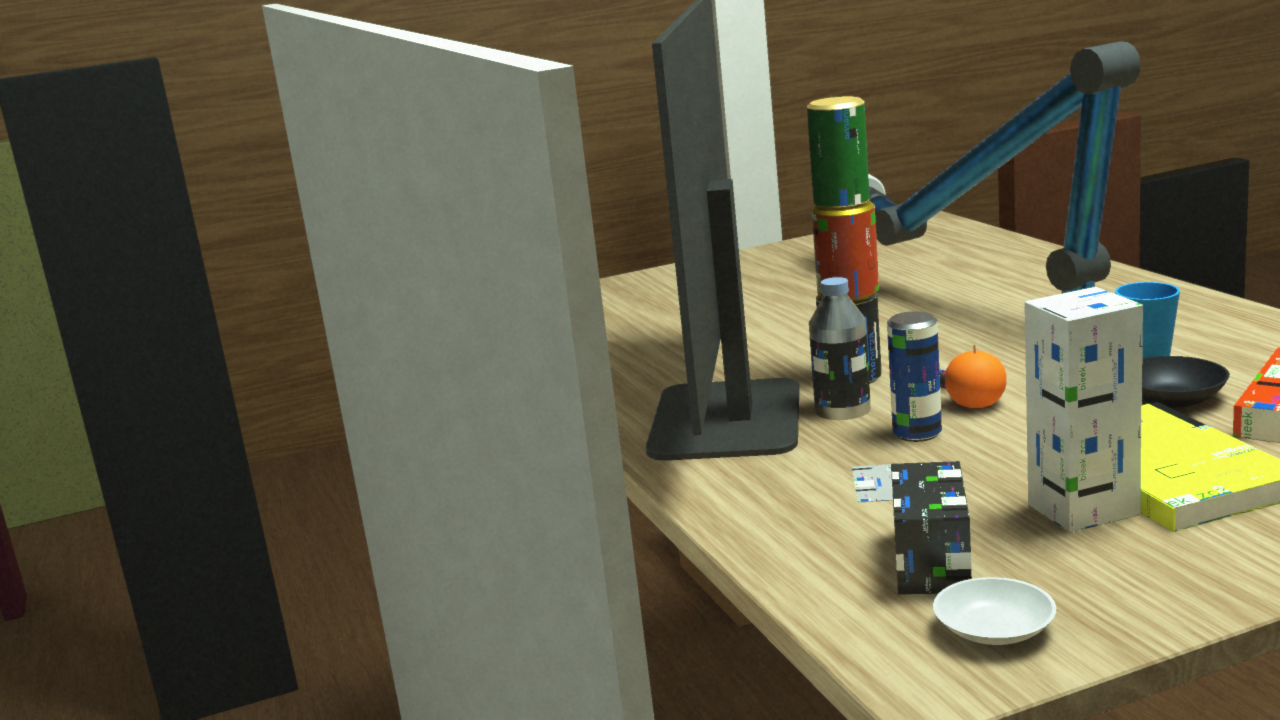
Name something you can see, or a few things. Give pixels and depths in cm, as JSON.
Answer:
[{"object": "bowl", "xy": [1181, 380], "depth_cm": 150.4}, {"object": "bottle", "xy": [839, 355], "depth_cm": 150.0}]

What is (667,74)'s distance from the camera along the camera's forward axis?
117.0cm

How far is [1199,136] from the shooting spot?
4.844 m

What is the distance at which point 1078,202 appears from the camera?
1.620 m

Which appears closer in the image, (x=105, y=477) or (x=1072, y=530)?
(x=1072, y=530)

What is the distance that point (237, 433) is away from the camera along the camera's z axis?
104.86 inches

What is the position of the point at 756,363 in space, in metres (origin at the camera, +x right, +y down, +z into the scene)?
(0.152, 0.005, 1.741)

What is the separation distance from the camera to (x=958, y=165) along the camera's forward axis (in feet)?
5.796

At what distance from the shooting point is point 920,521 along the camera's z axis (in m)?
1.115

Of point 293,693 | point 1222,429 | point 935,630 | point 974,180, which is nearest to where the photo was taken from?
point 935,630

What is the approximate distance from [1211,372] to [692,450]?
58.5cm

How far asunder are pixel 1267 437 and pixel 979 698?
0.553 meters

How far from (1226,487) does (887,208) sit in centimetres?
78.8

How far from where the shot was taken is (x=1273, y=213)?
5.036m

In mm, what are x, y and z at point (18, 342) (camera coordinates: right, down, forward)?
(-1747, -49, 3746)

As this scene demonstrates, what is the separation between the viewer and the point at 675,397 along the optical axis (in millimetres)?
1626

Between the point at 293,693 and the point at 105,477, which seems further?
the point at 293,693

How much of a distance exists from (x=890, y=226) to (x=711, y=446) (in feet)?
1.896
